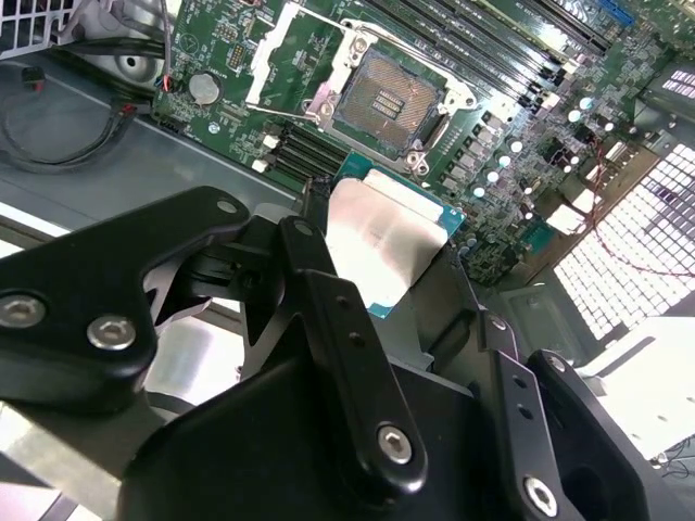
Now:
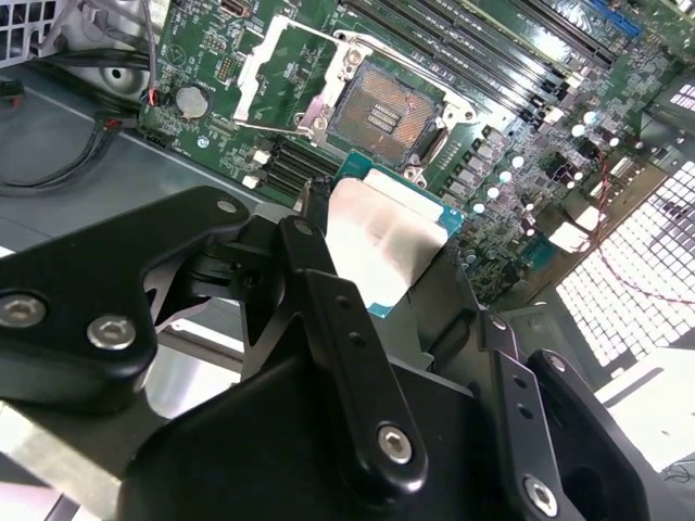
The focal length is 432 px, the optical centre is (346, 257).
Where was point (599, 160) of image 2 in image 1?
[595, 144]
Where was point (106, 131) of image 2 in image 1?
[123, 116]
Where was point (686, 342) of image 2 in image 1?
[678, 311]
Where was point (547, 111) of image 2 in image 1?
[545, 96]
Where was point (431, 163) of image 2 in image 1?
[433, 148]
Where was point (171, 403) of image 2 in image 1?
[180, 383]
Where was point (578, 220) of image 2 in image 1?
[574, 203]
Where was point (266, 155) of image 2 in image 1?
[275, 140]
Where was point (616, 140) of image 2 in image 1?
[610, 125]
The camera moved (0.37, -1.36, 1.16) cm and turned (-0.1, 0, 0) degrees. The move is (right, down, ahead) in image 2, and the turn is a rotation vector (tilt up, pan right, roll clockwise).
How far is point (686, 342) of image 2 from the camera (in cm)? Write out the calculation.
Match in image 1: (678, 311)
Lens distortion: small
Corrected for the turn = (678, 311) rotated by (0.1, 0, 0) degrees = (678, 310)
Parallax in y = 310 - 342 = -32 px
Pixels from centre = 310 - 257 = 53 px
Depth = (focal length · move down - pixels from centre · move ahead) / parallax = (432 · (-1.36) - 53 · 1.16) / (-32) = (-587.52 - 61.48) / (-32) = -649 / (-32) = 20.3 cm
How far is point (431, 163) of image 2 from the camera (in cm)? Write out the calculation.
Match in image 1: (433, 148)
Lens distortion: small
Corrected for the turn = (433, 148) rotated by (0.1, 0, 0) degrees = (433, 147)
Parallax in y = 147 - 163 = -16 px
Pixels from centre = 147 - 257 = -110 px
Depth = (focal length · move down - pixels from centre · move ahead) / parallax = (432 · (-1.36) - (-110) · 1.16) / (-16) = (-587.52 - (-127.6)) / (-16) = -459.92 / (-16) = 28.7 cm
